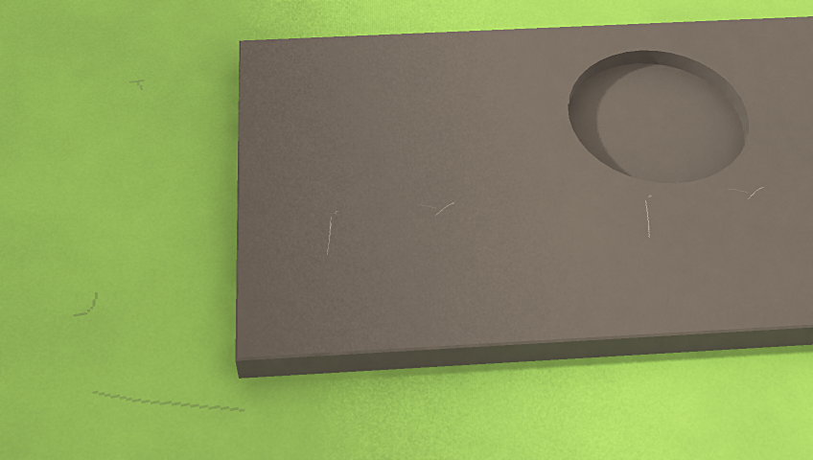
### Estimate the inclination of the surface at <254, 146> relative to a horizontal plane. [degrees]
about 0°

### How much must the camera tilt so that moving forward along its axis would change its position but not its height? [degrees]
about 53°

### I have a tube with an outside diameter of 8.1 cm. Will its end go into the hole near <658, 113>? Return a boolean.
false

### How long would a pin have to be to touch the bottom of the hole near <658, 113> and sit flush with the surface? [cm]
about 0.5 cm

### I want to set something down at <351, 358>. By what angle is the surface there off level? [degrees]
about 89°

